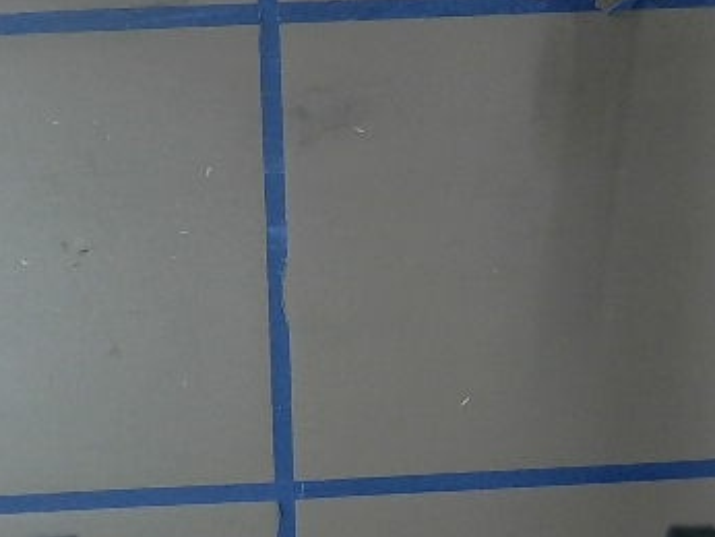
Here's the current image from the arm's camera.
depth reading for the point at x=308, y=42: 0.44 m
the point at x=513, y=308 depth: 0.48 m
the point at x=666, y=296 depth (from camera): 0.49 m
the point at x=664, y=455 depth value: 0.51 m
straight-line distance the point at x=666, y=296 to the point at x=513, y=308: 0.08 m
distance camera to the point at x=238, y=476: 0.49 m
